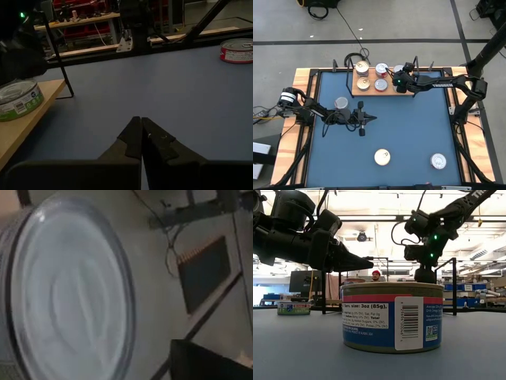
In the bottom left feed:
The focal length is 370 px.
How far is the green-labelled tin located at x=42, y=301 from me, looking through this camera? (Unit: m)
roughly 0.117 meters
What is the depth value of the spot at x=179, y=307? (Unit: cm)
roughly 271.2 centimeters
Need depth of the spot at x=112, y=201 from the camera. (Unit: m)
roughly 2.050 meters
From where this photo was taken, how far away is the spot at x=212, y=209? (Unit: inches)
roughly 97.6 inches
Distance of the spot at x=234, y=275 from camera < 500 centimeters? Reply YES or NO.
YES
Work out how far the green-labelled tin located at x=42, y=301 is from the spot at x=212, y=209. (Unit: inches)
roughly 97.2 inches
